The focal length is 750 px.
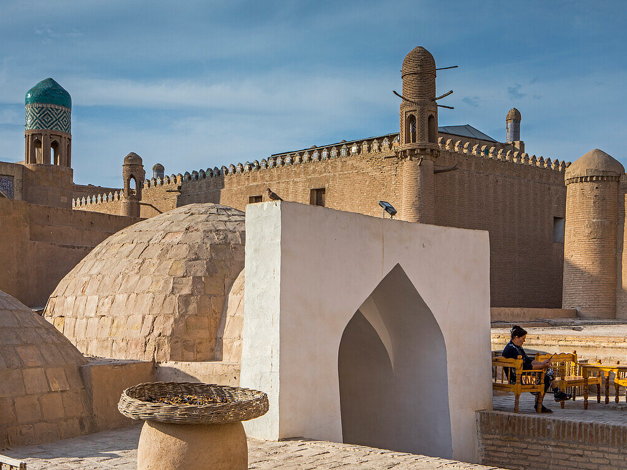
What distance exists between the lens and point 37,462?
6.76 metres

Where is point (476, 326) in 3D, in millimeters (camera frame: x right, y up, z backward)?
(2017, -1132, -9282)

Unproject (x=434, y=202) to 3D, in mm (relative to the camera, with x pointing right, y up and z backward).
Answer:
(3407, 909, -21064)

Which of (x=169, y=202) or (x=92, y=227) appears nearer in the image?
(x=92, y=227)

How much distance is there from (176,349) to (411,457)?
4.28 m

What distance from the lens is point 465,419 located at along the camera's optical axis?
8899mm

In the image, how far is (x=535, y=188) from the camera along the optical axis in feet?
78.5

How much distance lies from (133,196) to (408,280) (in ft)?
72.8

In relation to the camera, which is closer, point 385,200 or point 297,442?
point 297,442

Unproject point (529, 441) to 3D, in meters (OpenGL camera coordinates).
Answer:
(2.39, -2.28, -8.29)

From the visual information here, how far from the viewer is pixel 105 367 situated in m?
8.82

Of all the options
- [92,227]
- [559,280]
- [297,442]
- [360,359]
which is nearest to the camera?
[297,442]

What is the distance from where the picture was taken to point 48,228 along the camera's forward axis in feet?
47.4

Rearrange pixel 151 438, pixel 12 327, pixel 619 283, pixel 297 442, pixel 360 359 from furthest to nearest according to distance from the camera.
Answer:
pixel 619 283 > pixel 360 359 > pixel 12 327 > pixel 297 442 > pixel 151 438

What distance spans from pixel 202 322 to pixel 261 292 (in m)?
2.92

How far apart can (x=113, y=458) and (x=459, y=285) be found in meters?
4.49

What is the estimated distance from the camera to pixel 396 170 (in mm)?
21985

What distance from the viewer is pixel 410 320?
29.7 ft

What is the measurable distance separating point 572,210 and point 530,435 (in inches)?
490

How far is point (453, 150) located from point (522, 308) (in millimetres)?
5765

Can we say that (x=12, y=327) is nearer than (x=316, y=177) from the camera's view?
Yes

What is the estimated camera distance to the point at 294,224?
7.19m

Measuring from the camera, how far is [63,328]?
10983mm
